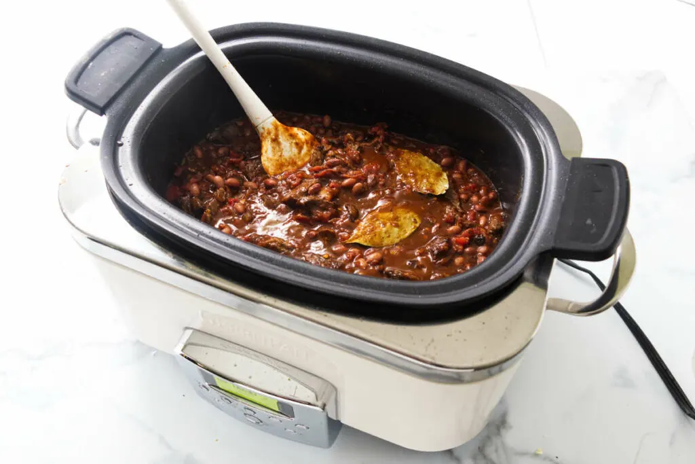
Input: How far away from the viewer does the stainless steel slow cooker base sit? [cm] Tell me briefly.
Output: The camera is 67.0cm from the stainless steel slow cooker base.
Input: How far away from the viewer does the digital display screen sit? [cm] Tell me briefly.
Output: The camera is 75.2cm from the digital display screen.
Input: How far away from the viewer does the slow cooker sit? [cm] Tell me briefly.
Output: The camera is 67.6cm from the slow cooker.
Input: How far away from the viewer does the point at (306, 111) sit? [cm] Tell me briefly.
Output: The camera is 89.9cm from the point at (306, 111).
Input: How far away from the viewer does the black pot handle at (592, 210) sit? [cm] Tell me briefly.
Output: The camera is 68.3cm from the black pot handle at (592, 210).
